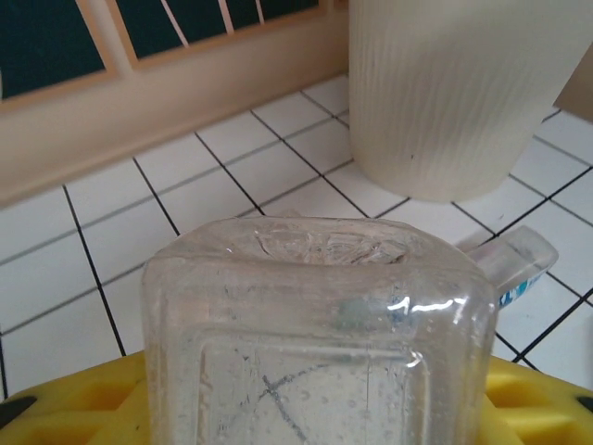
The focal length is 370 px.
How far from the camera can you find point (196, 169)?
20.32 inches

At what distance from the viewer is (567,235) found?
0.41 m

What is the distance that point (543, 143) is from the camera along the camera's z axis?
1.700 feet

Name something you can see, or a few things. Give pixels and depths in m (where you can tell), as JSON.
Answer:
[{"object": "ribbed bin wall", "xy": [462, 93], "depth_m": 0.332}, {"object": "clear square bottle", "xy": [314, 314]}]

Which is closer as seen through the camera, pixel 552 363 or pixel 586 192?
pixel 552 363

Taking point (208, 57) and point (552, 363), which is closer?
point (552, 363)

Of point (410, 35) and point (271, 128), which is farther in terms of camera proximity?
point (271, 128)

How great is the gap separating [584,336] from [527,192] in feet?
0.63

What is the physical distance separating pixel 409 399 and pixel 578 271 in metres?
0.43

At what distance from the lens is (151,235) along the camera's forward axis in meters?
0.44

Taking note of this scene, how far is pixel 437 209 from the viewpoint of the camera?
445 mm

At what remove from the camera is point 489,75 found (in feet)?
1.03

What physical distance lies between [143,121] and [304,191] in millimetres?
280

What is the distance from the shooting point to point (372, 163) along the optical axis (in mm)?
457

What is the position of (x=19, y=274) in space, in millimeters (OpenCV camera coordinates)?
(-311, 57, 410)

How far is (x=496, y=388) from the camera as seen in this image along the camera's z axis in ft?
0.23

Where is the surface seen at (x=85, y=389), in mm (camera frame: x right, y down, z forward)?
(-40, 31, 69)

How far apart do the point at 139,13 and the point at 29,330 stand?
39.8 cm
